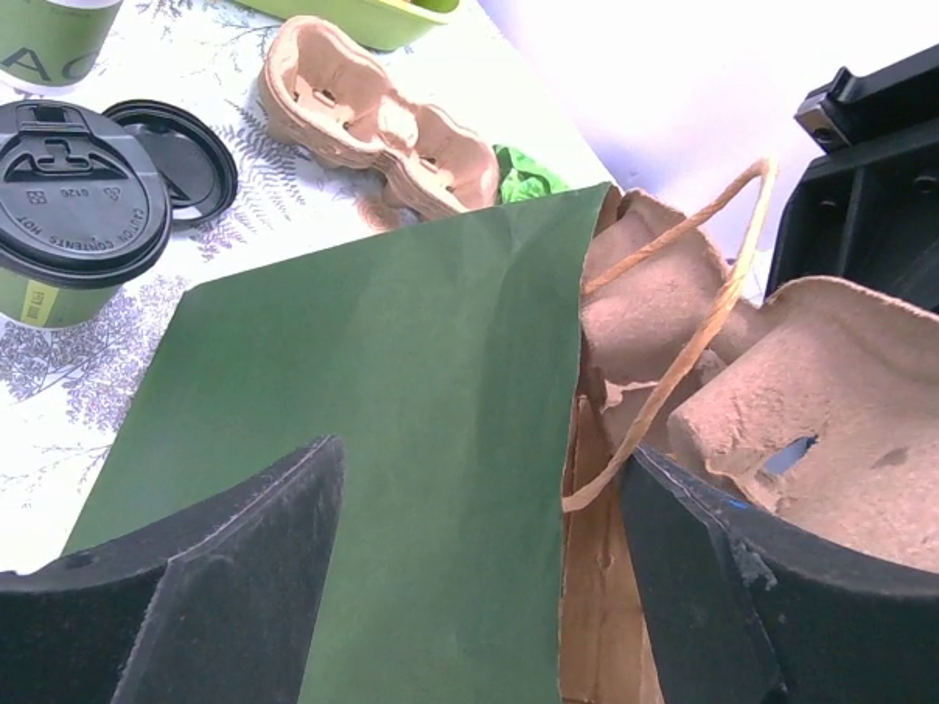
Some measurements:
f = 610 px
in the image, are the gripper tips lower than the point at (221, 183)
yes
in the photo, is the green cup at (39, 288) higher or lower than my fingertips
higher
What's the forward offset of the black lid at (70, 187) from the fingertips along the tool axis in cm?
16.2cm
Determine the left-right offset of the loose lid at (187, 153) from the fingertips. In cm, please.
left: 21.4cm
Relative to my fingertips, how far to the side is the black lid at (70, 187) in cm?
left: 19.0cm
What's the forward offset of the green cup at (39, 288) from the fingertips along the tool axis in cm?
13.0cm
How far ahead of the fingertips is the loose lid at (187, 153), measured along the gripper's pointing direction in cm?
31.9cm
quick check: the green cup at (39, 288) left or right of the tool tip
left
